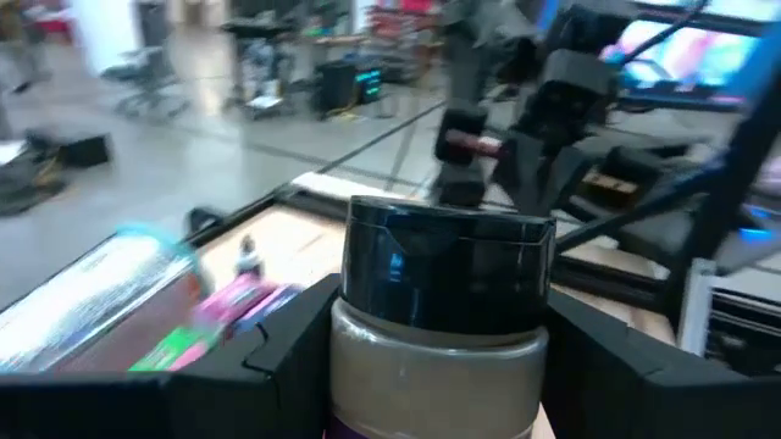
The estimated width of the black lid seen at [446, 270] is 23 millimetres.
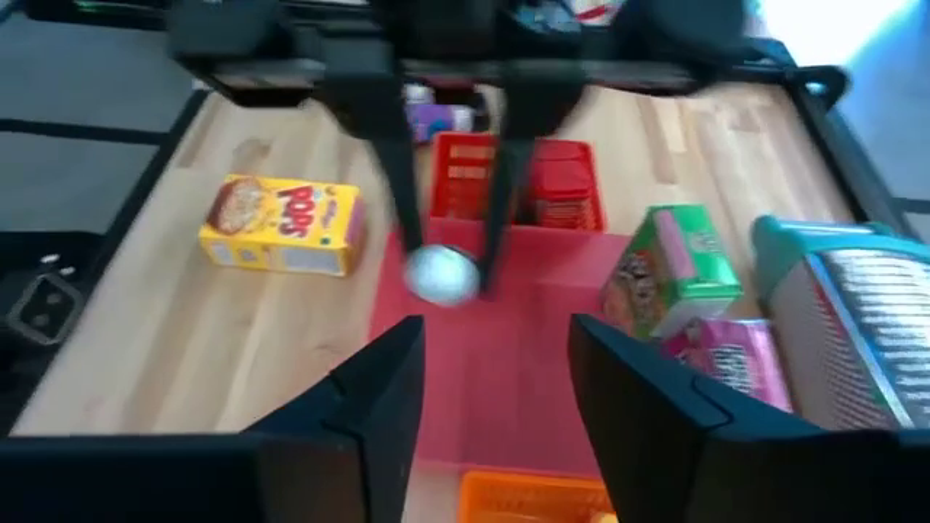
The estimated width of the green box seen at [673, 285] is 77 millimetres.
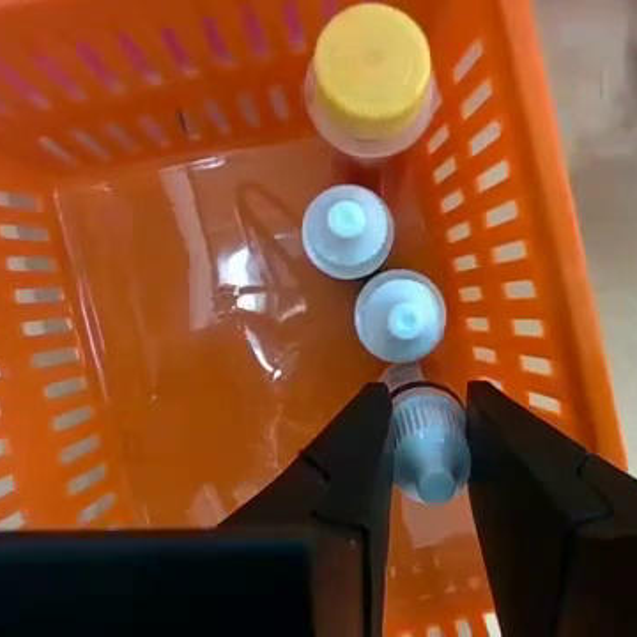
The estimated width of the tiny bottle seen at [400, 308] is 16 millimetres.
